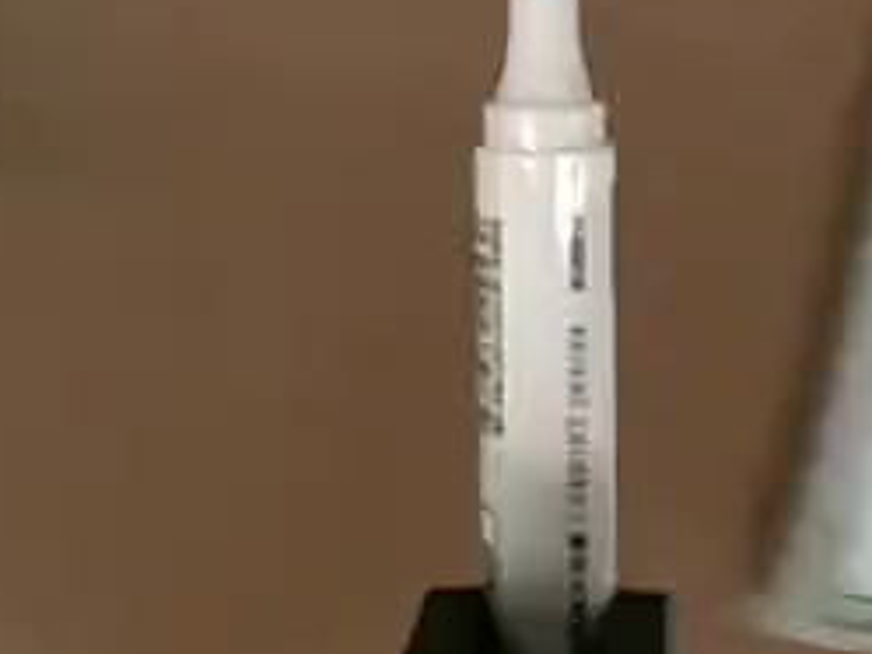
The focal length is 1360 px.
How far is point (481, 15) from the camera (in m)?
0.363
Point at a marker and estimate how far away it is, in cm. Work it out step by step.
Position in the image: (544, 152)
Opposite edges: (482, 467), (612, 466)
Size in the image = √((612 - 482)² + (467 - 466)²) = 130 px
True size ≈ 1.4 cm
Depth = focal length × true size / size in the image = 1360 × 1.4 / 130 = 14.6 cm
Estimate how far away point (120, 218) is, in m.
0.383
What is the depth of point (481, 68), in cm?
36.7
